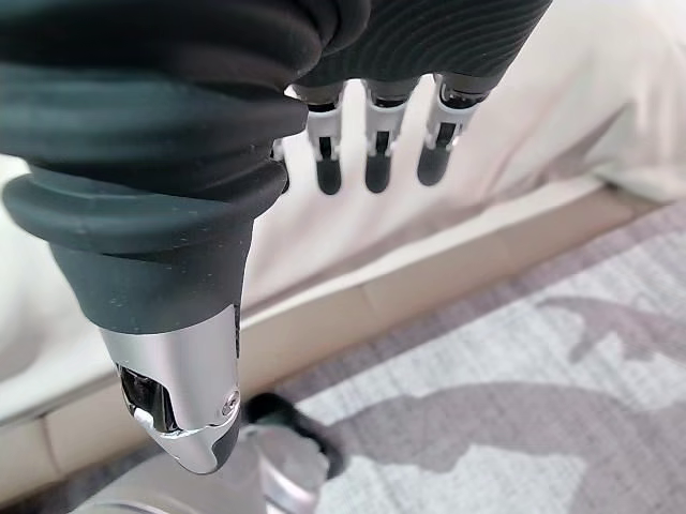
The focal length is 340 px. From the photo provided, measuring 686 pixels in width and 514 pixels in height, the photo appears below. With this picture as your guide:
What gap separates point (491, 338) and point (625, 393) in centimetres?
26.4

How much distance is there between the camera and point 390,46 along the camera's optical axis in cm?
8.9

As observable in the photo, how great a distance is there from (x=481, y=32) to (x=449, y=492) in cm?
69.3

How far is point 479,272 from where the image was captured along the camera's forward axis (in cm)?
48.9

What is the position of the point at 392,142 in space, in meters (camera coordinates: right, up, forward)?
(0.031, 0.062, 0.160)

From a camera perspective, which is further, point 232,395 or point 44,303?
point 44,303

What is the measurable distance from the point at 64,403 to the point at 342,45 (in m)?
0.484

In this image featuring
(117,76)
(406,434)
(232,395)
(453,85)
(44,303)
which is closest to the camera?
(117,76)

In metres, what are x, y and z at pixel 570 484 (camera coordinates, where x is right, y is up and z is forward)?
(0.429, -0.374, 0.593)

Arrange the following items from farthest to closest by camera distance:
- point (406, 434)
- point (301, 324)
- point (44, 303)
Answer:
point (406, 434)
point (301, 324)
point (44, 303)

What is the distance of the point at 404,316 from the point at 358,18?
43.0cm

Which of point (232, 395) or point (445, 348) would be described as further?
point (445, 348)

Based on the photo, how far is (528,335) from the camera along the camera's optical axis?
68.1cm

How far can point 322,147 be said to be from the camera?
0.148 meters

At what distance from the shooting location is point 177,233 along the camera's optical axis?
0.165 feet

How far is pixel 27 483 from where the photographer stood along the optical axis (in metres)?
0.391

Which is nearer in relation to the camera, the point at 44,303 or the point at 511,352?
the point at 44,303

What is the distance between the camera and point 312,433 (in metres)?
0.606

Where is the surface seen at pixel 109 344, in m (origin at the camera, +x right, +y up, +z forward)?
(-0.040, -0.013, 0.062)

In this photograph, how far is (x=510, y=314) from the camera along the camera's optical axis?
2.287ft

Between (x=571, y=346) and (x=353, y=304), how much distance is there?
51.7 cm

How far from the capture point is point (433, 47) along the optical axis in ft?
0.295

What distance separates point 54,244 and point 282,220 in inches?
11.69
